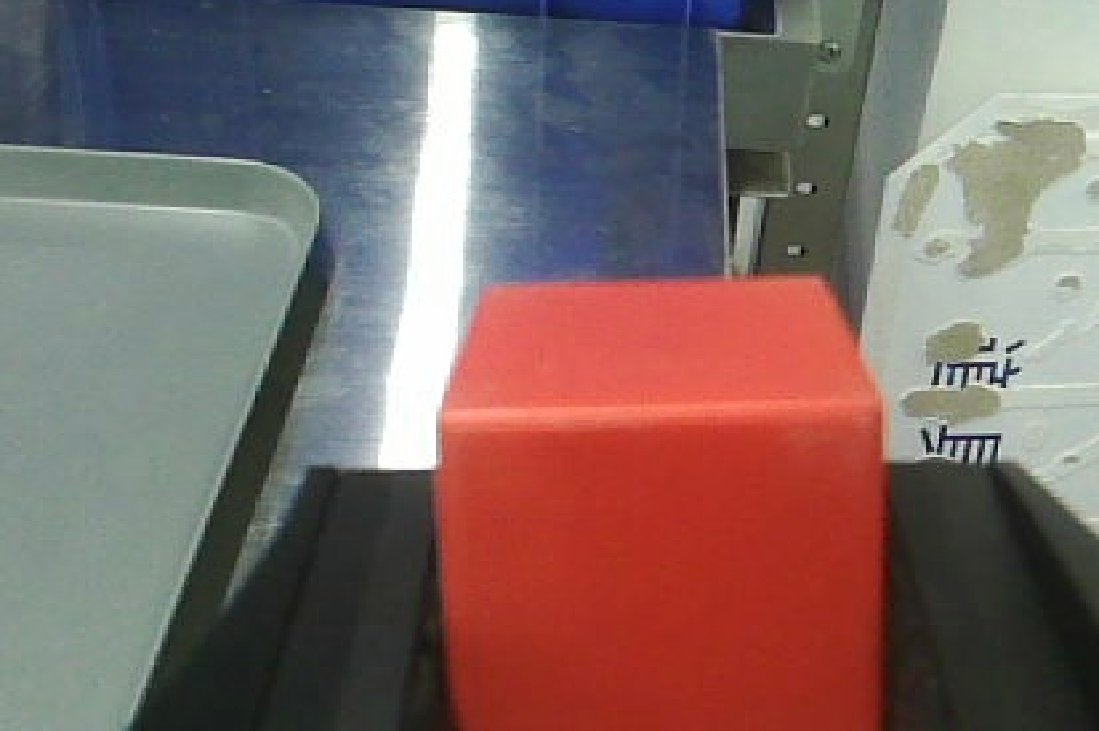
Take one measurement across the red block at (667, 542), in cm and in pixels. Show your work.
Real span ≈ 3.2 cm
Edge pixels: (442, 549), (880, 536)
Span in the image = √((880 - 442)² + (549 - 536)²) = 438 px
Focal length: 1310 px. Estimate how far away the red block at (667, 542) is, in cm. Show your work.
Depth = focal length × real span / span in the image = 1310 × 3.2 / 438 = 9.6 cm
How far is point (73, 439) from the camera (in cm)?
35.9
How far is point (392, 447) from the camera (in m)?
0.369
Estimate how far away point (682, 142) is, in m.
0.505
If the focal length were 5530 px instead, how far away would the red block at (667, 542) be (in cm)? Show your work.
Depth = focal length × real span / span in the image = 5530 × 3.2 / 438 = 40.4 cm
